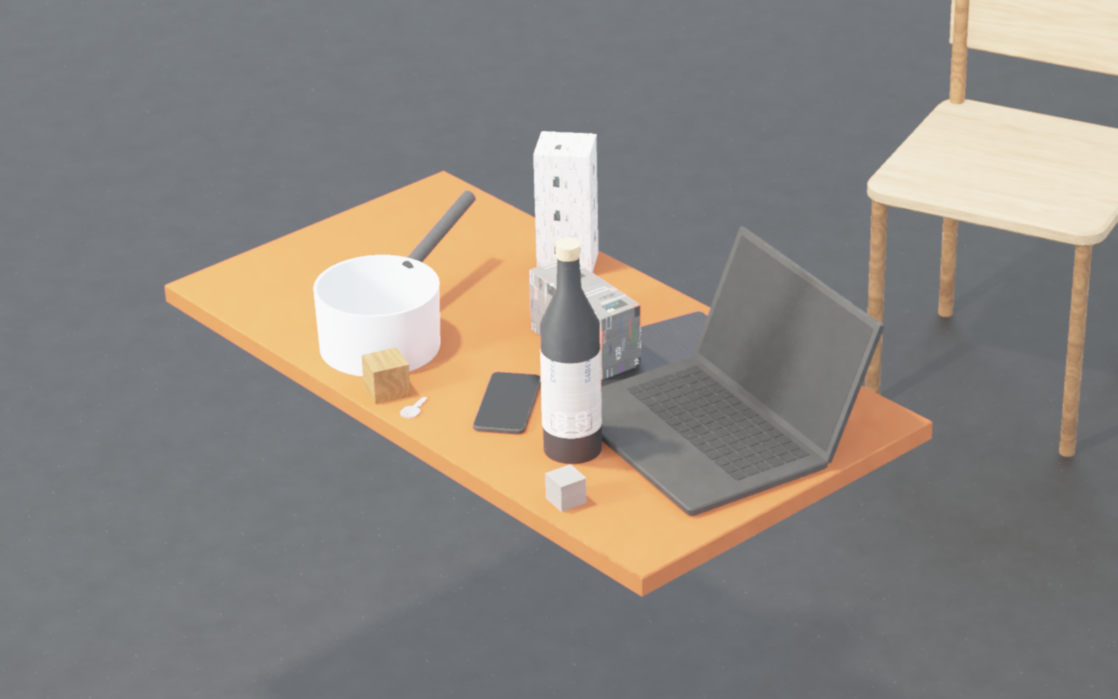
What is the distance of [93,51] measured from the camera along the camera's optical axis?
6.774 metres

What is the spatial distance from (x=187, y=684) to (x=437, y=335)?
102.1cm

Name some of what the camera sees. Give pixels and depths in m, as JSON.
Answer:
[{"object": "key", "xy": [412, 410], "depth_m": 3.779}, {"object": "box", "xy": [566, 195], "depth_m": 4.025}]

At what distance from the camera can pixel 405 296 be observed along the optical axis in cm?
397.7

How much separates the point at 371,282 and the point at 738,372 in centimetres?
54.7

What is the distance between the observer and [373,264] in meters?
3.960

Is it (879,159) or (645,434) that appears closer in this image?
(645,434)

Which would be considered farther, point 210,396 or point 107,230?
point 107,230

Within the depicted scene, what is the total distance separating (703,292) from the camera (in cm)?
570.9

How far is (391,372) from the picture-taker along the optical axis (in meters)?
3.785

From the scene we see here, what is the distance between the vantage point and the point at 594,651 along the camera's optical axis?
468.6cm

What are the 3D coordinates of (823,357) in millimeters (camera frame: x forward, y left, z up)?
(3653, -338, -11)

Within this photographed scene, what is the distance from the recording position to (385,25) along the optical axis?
22.519 feet

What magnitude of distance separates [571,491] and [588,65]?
319.5 cm

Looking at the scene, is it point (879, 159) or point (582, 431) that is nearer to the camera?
point (582, 431)

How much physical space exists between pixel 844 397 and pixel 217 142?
2.988 meters

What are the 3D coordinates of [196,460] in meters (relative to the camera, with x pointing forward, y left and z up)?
(5.214, 0.660, -0.202)

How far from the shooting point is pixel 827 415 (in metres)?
3.637
